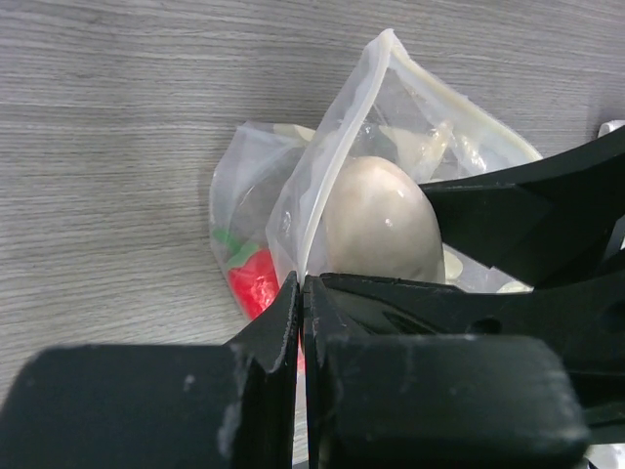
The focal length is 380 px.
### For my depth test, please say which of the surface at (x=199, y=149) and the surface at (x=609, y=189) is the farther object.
surface at (x=199, y=149)

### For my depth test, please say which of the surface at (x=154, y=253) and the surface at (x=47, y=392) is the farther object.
surface at (x=154, y=253)

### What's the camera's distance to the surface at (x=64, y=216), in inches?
7.3

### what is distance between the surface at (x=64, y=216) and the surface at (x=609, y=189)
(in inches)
8.9

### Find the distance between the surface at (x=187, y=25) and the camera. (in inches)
7.9

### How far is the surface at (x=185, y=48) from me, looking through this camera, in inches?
7.9

